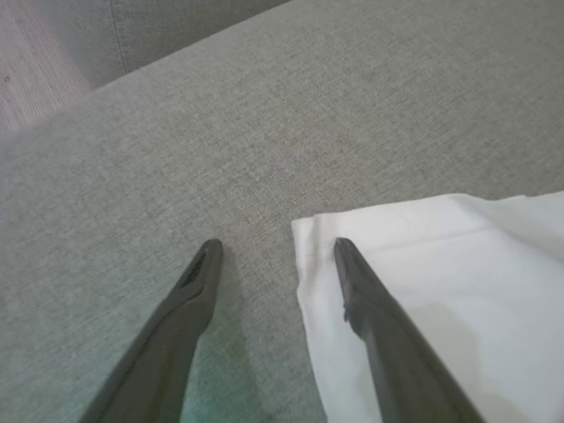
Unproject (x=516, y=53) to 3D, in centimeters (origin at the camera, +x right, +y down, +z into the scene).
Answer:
(12.2, -8.2, 14.9)

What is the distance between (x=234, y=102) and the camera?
127 millimetres

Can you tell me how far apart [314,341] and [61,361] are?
86 mm

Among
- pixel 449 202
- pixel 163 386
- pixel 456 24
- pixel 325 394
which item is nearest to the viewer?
pixel 163 386

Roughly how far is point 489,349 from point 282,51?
149 millimetres

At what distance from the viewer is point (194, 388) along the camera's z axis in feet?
0.299

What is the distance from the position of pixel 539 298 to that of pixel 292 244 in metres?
0.092

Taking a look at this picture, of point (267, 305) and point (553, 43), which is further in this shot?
point (553, 43)

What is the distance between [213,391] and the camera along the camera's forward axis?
9.2 cm

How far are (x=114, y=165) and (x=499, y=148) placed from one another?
0.166 metres

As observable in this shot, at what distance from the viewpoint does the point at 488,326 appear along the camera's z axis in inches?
3.91

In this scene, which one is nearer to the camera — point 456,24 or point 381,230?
point 381,230

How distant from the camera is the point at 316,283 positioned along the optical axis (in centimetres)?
10.3

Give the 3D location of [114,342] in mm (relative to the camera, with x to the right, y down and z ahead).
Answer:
(-57, 44, 93)

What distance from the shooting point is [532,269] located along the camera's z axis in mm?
104

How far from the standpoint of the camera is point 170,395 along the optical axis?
59 mm

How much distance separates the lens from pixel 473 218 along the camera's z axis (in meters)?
0.111

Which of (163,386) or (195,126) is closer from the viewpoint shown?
(163,386)

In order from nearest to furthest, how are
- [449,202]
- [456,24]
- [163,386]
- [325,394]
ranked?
[163,386] → [325,394] → [449,202] → [456,24]

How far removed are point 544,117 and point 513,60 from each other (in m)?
0.034

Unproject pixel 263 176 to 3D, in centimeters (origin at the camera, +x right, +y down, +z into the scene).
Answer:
(-0.7, -1.4, 11.6)

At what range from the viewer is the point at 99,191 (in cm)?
11.0

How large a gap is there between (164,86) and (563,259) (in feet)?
0.590
